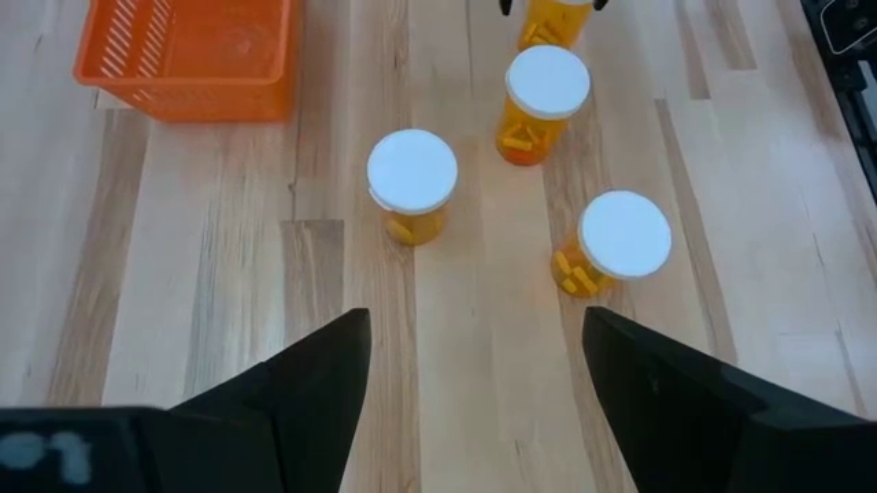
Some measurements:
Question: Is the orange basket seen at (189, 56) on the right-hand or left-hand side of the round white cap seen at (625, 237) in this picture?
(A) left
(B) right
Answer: (A)

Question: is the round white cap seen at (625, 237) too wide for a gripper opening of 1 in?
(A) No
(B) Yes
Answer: (B)

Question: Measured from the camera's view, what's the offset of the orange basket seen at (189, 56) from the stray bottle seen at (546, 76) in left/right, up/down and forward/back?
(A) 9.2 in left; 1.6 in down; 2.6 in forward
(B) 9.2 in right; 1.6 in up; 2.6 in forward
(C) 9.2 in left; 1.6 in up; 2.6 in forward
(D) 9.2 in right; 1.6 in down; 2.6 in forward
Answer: (C)

